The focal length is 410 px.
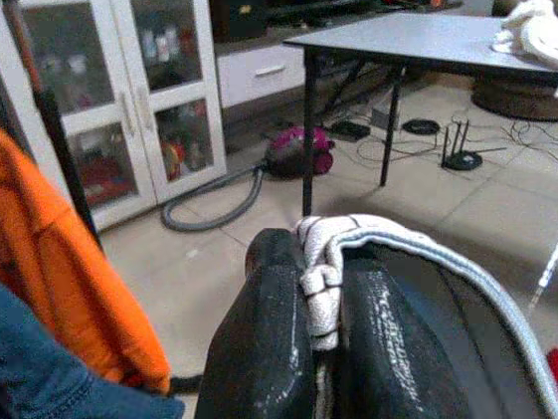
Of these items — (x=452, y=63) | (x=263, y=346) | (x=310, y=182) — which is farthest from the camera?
(x=310, y=182)

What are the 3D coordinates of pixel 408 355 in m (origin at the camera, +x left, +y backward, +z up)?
(-0.019, -0.060, -0.022)

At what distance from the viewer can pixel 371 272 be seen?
0.243 ft

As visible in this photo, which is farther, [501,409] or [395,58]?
[395,58]

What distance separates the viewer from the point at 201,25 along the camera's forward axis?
136.0cm

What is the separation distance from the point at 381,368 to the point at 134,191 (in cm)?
147.4

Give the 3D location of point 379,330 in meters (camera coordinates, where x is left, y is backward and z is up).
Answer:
(-0.016, -0.064, -0.019)

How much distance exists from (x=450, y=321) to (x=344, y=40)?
0.97m

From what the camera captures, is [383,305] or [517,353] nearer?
[383,305]

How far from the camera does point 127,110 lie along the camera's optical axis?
4.266 ft

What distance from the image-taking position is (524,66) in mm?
731

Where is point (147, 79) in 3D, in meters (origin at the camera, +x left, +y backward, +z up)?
(0.432, -1.330, 0.428)

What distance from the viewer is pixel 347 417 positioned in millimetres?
64

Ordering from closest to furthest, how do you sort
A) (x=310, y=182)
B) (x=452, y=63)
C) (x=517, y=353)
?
(x=517, y=353) < (x=452, y=63) < (x=310, y=182)

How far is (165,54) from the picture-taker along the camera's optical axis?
1.34 meters

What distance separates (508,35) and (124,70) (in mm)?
1042

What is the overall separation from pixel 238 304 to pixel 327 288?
16mm

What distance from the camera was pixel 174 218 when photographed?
58.43 inches

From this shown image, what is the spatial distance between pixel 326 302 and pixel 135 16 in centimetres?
138.7

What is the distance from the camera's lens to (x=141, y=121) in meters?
1.34

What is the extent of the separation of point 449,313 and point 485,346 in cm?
1.2

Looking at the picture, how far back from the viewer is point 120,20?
119.4 centimetres
